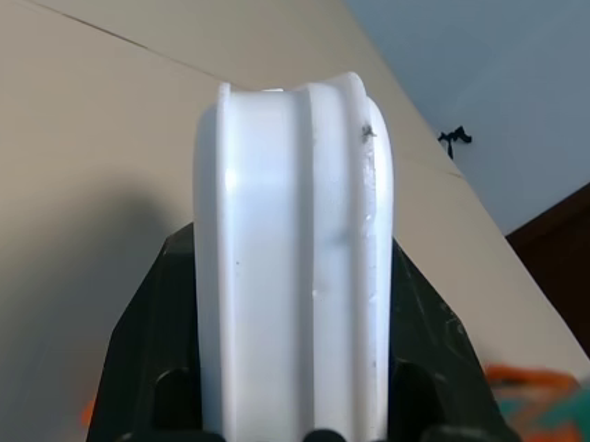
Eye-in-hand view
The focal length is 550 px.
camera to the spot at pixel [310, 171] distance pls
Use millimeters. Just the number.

76

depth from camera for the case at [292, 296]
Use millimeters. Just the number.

76

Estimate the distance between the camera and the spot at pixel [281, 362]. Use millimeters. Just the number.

76

